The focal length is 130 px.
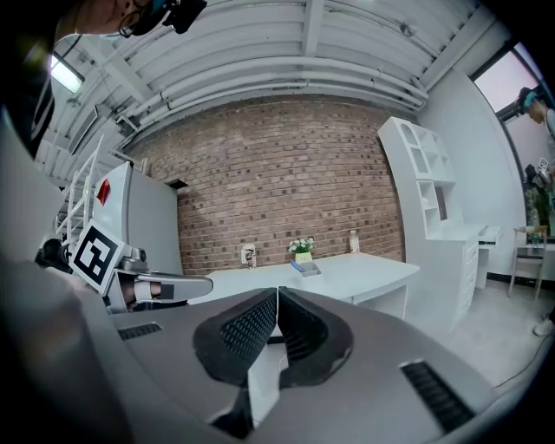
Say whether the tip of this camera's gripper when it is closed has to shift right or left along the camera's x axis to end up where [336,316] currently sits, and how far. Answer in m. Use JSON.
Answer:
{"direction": "right", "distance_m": 0.039}

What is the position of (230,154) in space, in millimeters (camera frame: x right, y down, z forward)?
(-439, -628, 1088)

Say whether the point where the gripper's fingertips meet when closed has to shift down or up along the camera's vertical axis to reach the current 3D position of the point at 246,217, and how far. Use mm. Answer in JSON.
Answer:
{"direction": "up", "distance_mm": 101}

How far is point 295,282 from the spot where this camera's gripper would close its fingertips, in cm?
55.5

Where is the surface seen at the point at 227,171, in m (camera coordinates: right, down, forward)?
(-0.447, -0.460, 1.077)

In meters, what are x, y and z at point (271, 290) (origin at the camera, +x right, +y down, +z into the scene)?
(-0.005, 0.055, 0.101)

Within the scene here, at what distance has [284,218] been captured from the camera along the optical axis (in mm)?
1044

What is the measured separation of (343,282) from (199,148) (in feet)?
5.202

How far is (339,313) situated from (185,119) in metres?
2.065

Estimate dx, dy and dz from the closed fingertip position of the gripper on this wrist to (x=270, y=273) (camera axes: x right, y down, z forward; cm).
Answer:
(-4.3, 26.5, 68.6)

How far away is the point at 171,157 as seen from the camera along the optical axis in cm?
110.8

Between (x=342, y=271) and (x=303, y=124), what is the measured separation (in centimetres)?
131.6

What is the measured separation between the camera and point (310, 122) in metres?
1.099

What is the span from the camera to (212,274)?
904mm

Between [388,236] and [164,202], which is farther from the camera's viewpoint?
[388,236]

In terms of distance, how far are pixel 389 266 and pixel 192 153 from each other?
5.863 ft

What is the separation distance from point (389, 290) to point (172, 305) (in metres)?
0.683

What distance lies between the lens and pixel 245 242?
40.82 inches

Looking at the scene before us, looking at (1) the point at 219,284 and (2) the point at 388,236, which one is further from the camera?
(2) the point at 388,236

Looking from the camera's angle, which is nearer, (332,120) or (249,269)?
(249,269)

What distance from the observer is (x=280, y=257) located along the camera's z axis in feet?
3.365

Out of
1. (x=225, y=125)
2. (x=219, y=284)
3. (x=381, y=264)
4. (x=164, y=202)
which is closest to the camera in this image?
(x=381, y=264)

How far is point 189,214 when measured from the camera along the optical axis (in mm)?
1061

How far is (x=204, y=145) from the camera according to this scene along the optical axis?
1104 millimetres

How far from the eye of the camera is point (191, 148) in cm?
110.7

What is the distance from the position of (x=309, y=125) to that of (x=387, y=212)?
3.690ft

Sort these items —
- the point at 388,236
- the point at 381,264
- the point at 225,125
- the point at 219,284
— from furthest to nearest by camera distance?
the point at 225,125, the point at 388,236, the point at 219,284, the point at 381,264
